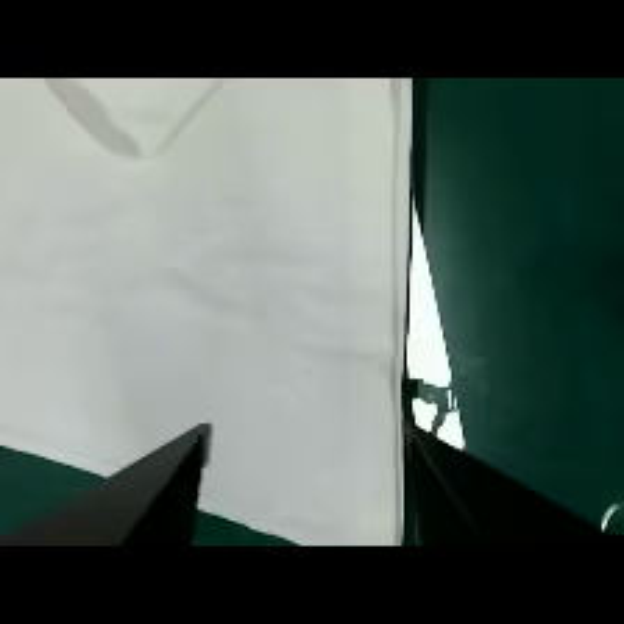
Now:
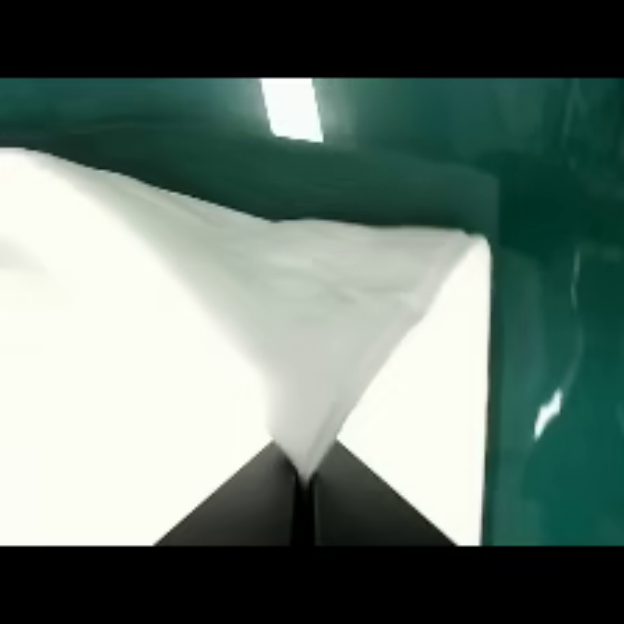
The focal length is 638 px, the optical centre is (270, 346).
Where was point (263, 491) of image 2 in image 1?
on the gripper
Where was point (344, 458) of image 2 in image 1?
on the gripper
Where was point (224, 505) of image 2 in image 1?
on the gripper
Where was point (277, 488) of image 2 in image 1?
on the gripper
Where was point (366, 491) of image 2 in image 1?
on the gripper
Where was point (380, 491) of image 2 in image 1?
on the gripper
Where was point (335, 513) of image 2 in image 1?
on the gripper
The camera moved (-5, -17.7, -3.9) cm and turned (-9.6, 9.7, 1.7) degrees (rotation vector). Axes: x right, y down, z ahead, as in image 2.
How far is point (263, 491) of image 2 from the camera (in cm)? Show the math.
Same point in image 1: it moves with the camera, so can't triangulate
Estimated depth ~ 12.3 cm
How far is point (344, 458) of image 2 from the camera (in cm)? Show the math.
Same point in image 1: it moves with the camera, so can't triangulate
Estimated depth ~ 14.1 cm
